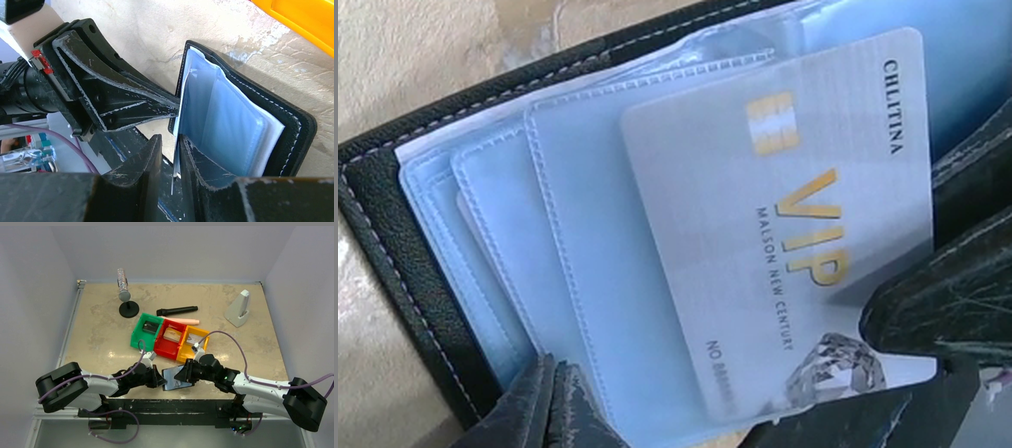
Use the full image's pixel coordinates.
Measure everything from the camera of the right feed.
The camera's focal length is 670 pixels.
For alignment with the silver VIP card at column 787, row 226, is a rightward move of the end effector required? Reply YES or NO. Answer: YES
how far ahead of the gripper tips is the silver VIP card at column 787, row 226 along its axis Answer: Approximately 15 millimeters.
